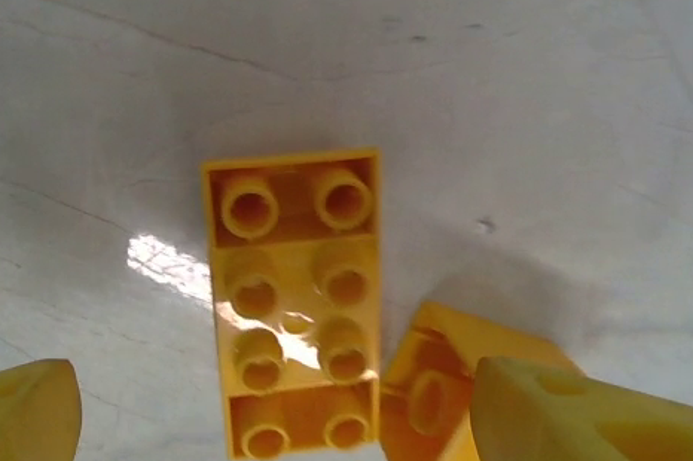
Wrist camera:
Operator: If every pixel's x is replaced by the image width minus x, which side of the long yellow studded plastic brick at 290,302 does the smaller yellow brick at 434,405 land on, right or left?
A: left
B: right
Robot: A
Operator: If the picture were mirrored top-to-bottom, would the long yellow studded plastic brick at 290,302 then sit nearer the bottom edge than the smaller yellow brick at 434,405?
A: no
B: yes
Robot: B
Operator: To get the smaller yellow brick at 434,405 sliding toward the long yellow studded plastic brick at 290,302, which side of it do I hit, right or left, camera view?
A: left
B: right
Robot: B
